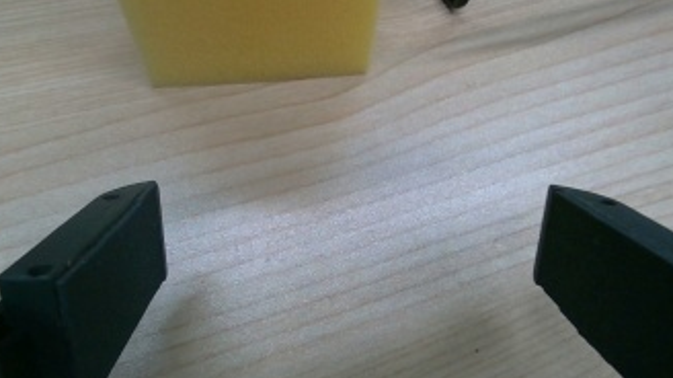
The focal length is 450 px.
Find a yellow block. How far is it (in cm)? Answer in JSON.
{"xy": [249, 5], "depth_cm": 11.7}
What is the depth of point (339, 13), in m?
0.12
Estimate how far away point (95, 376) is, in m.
0.07
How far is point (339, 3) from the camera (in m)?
0.12
